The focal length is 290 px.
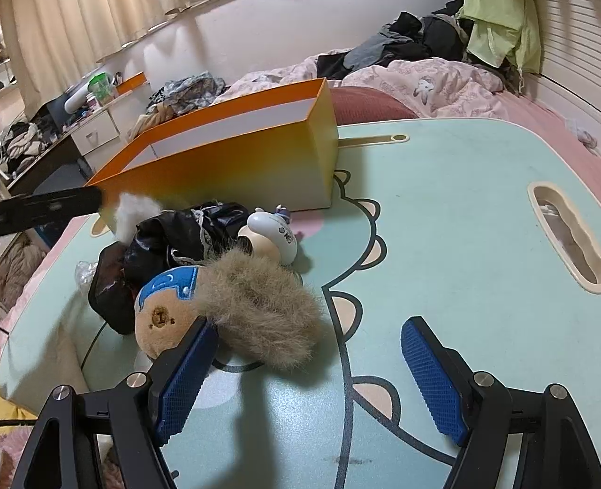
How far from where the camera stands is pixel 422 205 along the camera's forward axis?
18.0 cm

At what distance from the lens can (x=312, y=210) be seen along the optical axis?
0.205 m

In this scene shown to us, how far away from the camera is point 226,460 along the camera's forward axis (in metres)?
0.096

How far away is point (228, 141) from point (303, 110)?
0.411 feet

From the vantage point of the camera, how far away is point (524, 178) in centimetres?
17.0

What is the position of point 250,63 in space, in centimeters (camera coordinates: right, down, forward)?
(-26.7, -94.5, 128.4)

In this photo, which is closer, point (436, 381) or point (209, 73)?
point (436, 381)

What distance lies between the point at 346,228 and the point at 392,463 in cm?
13.7

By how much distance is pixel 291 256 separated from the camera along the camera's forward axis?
16.1 centimetres

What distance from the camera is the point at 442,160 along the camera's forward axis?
0.694 feet

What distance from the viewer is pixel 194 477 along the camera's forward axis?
90 millimetres

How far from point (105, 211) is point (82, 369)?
0.160m

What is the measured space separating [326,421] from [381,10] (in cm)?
152.7

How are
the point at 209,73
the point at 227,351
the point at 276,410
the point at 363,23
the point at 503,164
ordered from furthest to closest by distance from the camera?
the point at 209,73
the point at 363,23
the point at 503,164
the point at 227,351
the point at 276,410

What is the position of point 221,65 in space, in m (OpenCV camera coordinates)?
(-0.432, -0.957, 1.303)

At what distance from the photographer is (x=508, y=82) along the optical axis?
74.5 centimetres

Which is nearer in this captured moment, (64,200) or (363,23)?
(64,200)

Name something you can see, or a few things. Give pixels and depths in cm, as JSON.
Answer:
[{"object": "mint-green lap table", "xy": [474, 259], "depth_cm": 13.7}, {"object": "black glossy fabric", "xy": [187, 236], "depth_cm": 16.4}, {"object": "blue cap", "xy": [182, 282], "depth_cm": 13.8}]
